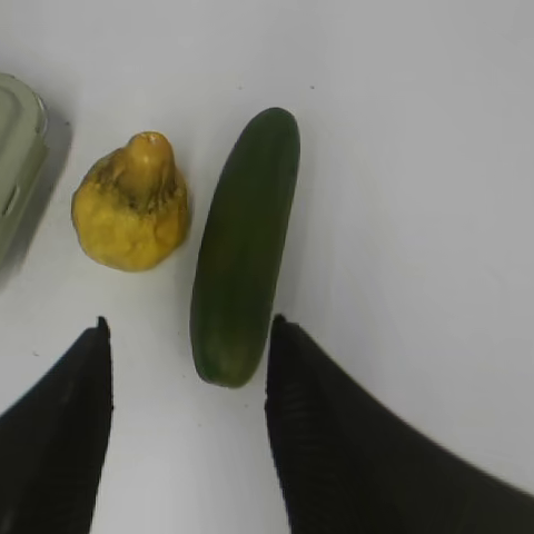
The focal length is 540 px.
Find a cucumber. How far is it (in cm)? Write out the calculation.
Pixel: (248, 219)
Edges: (216, 383), (267, 109)
Size in the image = sqrt((267 - 216)**2 + (383 - 109)**2) = 279 px
Actual size ~ 17.4 cm
Distance from the camera = focal length * actual size / size in the image = 540 * 17.4 / 279 = 33.7 cm
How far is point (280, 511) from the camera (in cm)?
29.9
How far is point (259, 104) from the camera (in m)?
0.379
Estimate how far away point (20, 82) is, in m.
0.321
